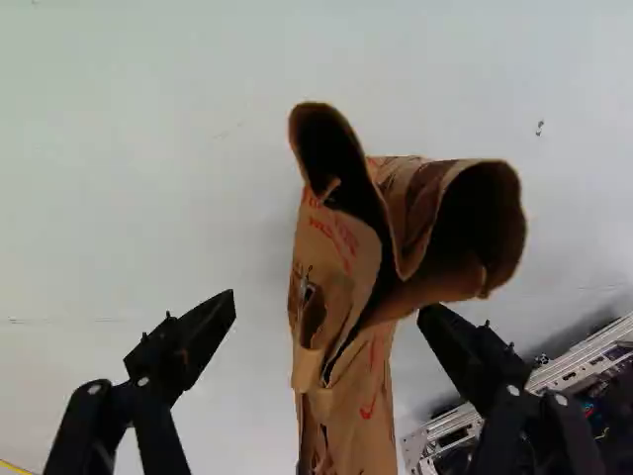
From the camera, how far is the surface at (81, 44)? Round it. 33 centimeters.
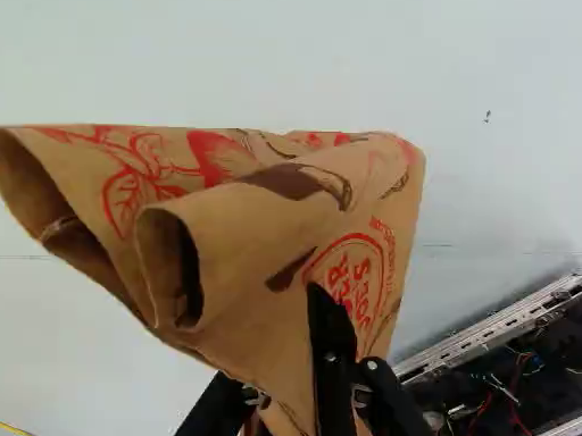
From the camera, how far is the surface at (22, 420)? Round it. 90 centimeters.
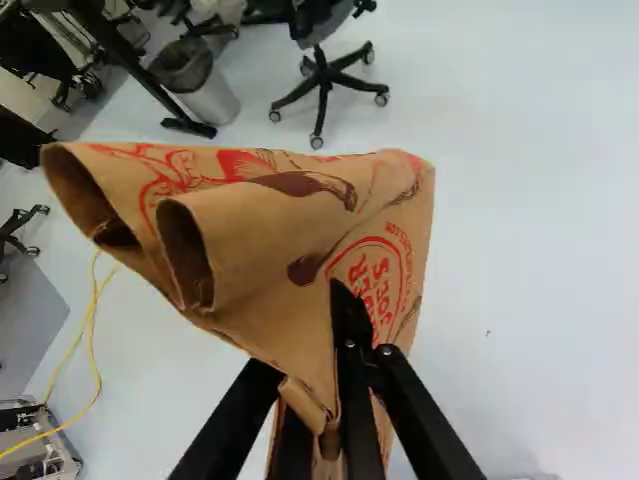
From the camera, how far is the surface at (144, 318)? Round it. 121 centimeters.
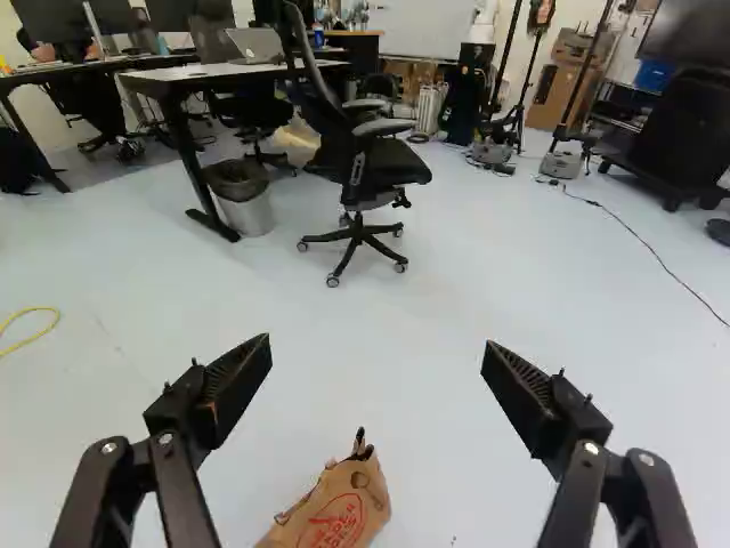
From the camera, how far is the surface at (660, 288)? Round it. 145 centimeters.
